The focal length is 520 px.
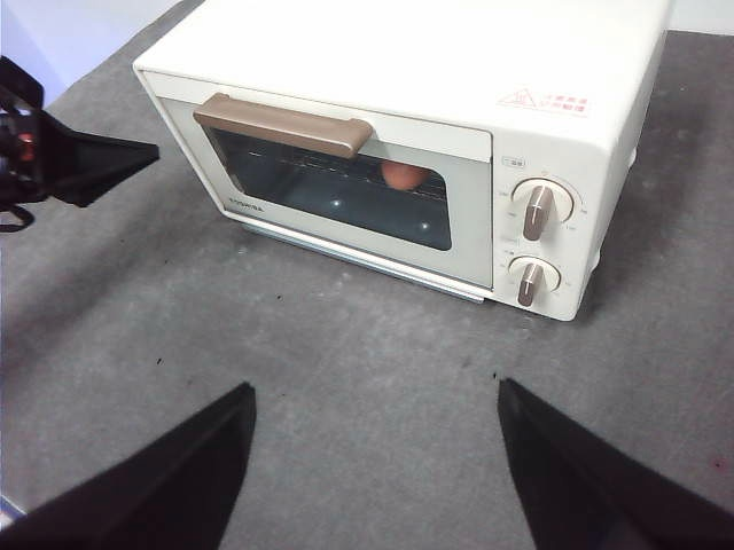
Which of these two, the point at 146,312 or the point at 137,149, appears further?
the point at 146,312

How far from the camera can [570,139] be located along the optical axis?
275 mm

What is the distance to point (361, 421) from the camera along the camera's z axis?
1.356 ft

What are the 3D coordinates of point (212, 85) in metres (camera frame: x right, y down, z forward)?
(-0.120, -0.139, 0.383)

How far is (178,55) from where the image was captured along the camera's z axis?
0.40 m

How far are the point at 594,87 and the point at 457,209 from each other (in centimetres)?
11.5

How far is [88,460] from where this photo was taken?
0.43 metres

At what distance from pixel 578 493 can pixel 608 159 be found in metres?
0.23

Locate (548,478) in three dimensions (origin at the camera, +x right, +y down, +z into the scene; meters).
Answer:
(0.031, 0.037, 0.093)

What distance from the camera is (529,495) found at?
0.340 feet

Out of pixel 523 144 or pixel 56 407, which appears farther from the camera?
pixel 56 407

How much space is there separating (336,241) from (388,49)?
0.616ft

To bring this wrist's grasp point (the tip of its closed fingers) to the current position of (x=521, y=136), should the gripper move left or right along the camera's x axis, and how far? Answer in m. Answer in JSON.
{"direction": "right", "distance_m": 0.079}

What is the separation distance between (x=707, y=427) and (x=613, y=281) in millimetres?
136

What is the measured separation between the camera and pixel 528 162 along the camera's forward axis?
0.979ft

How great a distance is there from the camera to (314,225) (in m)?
0.49

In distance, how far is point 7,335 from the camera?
533 mm

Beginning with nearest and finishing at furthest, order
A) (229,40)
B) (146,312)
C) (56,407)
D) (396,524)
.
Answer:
(396,524)
(229,40)
(56,407)
(146,312)

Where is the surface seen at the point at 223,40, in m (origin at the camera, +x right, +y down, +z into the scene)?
(-0.118, -0.180, 0.401)

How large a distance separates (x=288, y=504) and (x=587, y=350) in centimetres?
26.1

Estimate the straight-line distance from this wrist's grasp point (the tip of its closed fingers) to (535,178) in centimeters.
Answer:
22.3

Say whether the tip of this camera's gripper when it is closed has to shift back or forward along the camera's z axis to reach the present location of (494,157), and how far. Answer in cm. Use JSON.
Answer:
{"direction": "forward", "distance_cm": 18.5}

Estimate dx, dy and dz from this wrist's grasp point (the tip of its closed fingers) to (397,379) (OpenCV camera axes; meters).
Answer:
(0.017, 0.059, 0.307)

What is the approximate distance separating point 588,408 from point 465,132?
0.753 feet

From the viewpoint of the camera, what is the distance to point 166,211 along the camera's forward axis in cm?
60.9

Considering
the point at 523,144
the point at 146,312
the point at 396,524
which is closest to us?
the point at 523,144

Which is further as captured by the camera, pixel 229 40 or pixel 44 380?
pixel 44 380
